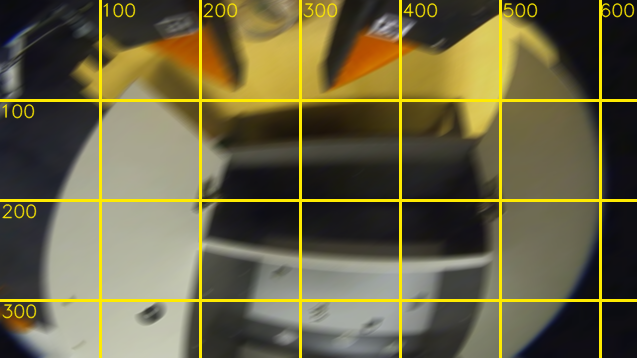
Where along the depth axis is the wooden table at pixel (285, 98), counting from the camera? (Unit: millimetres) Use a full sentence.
From where the picture was taken, the wooden table at pixel (285, 98) is about 409 millimeters away.
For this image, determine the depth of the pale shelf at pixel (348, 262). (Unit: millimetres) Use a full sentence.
The pale shelf at pixel (348, 262) is at a depth of 253 millimeters.
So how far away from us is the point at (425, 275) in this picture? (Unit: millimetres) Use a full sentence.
Along the camera's viewing axis, the point at (425, 275) is 455 millimeters out.
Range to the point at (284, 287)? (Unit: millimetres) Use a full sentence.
The estimated depth of the point at (284, 287) from the camera is 499 millimeters.
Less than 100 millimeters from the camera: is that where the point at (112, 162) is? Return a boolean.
False
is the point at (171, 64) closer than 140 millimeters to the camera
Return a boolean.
False
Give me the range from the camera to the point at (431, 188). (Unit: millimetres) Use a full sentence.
The point at (431, 188) lies at roughly 445 millimeters from the camera.
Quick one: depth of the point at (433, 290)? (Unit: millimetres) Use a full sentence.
Along the camera's viewing axis, the point at (433, 290) is 429 millimeters out.
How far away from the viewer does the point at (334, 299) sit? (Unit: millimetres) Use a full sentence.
From the lens, the point at (334, 299) is about 466 millimeters away.
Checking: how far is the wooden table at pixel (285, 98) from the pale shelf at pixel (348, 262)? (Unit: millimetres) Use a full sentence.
Measured point to point, the wooden table at pixel (285, 98) and the pale shelf at pixel (348, 262) are 351 millimeters apart.
